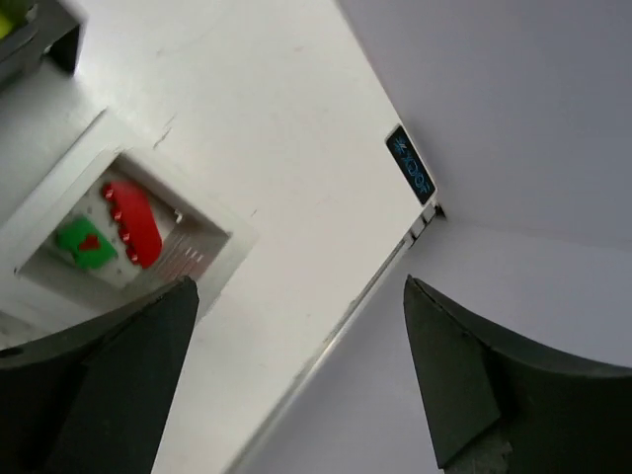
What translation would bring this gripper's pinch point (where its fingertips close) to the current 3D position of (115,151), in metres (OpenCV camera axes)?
(-0.094, -0.062, 0.042)

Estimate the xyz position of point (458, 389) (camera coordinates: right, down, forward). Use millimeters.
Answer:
(35, 36, 94)

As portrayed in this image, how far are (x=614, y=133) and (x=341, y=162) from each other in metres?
0.25

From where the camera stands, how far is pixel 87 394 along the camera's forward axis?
0.08 metres

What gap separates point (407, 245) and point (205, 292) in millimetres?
354

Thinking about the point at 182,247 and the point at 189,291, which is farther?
the point at 182,247

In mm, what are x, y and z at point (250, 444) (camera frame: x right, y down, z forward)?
(-74, 225, 429)

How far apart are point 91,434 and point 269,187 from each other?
0.32 m

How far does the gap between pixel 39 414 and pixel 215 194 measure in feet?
0.99

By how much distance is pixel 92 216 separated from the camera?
0.898 ft

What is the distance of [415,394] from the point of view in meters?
0.41

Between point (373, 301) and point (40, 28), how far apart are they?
43.0 cm

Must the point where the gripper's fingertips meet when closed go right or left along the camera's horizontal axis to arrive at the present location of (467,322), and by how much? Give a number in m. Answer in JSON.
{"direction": "right", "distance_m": 0.045}

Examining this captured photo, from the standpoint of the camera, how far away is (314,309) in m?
0.44

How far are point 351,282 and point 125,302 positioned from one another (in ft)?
0.86

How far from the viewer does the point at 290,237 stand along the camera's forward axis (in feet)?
1.34

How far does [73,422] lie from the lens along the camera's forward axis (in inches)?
2.92

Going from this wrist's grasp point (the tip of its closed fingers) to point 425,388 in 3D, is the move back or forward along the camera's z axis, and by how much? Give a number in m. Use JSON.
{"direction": "back", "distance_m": 0.027}

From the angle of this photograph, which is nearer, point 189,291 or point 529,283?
point 189,291

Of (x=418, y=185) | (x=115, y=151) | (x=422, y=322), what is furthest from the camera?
(x=418, y=185)

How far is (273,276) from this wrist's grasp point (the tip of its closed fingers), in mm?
257

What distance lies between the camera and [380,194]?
0.47 metres

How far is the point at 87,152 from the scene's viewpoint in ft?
0.61

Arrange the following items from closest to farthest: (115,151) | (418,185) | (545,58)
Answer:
(115,151), (545,58), (418,185)

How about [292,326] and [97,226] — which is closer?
[97,226]

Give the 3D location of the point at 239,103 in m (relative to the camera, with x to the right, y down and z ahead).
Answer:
(-0.071, -0.128, 0.354)

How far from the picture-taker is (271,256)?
0.40 m
